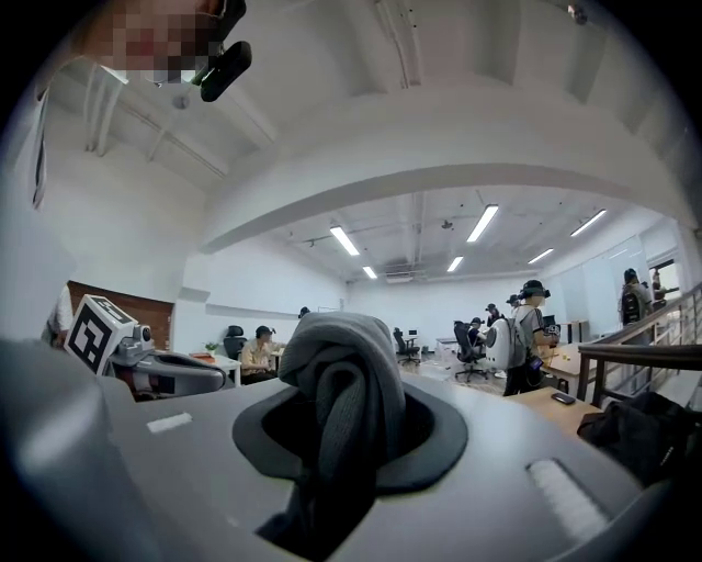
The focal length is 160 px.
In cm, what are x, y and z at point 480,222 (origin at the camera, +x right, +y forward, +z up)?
(241.2, 247.8, 115.9)

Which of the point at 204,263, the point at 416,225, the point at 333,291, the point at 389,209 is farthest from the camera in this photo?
the point at 333,291

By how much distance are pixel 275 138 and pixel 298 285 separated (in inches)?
134.61

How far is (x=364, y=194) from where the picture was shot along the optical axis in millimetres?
1219

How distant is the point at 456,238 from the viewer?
446.1cm

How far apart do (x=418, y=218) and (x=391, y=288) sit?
127.41 inches

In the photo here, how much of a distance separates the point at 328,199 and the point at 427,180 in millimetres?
776

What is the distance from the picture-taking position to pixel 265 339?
2.355 metres

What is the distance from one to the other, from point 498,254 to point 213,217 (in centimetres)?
790.1

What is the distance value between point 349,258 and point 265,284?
9.773 ft

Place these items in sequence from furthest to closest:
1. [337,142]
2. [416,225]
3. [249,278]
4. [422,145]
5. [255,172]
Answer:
[416,225]
[249,278]
[255,172]
[337,142]
[422,145]

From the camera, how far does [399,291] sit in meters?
6.206

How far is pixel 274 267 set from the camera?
11.848 ft

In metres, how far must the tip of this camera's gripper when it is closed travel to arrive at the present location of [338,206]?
1.455

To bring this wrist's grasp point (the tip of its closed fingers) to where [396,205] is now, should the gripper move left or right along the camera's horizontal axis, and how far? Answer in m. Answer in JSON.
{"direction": "right", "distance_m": 0.995}

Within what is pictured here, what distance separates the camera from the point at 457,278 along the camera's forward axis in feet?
17.886

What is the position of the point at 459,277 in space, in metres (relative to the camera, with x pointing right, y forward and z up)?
(3.996, 5.426, 0.305)

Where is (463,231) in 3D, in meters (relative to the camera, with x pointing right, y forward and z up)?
(3.227, 4.052, 1.541)

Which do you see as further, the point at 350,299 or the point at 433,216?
the point at 350,299

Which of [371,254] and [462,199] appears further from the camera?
[371,254]

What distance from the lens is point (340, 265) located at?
6004 mm

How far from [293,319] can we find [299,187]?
3573mm

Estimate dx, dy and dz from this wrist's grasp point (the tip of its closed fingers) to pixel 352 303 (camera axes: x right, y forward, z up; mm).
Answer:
(148, 6747, -694)

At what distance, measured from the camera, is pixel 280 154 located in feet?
4.941

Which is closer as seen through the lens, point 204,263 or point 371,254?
point 204,263

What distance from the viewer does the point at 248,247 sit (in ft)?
9.611

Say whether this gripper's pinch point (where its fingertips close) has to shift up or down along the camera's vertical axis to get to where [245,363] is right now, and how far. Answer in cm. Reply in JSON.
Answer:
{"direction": "down", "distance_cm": 108.7}
